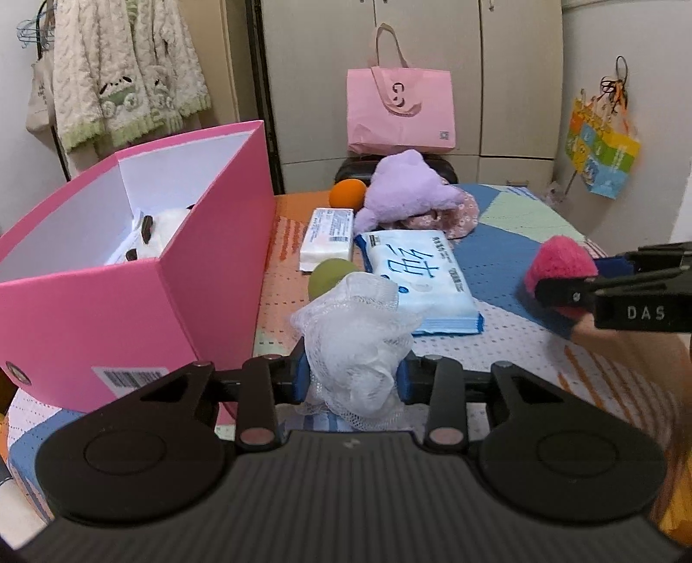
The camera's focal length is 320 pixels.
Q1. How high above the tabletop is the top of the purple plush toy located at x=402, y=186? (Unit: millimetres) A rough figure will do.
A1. Approximately 60 millimeters

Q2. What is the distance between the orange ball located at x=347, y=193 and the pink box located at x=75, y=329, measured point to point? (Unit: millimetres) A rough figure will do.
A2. Approximately 271 millimeters

